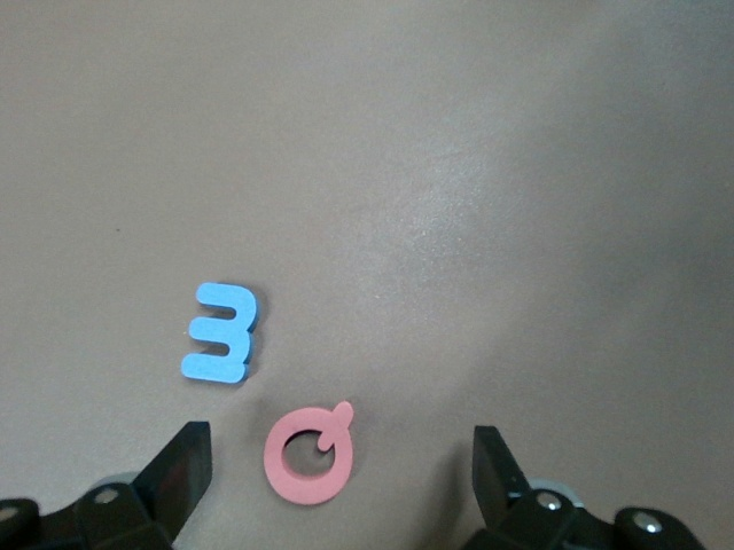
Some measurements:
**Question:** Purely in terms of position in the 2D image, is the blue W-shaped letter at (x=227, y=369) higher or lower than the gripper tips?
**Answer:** higher

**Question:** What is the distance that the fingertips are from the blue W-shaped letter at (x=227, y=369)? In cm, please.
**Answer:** 5

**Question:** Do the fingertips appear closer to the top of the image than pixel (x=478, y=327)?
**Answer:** no

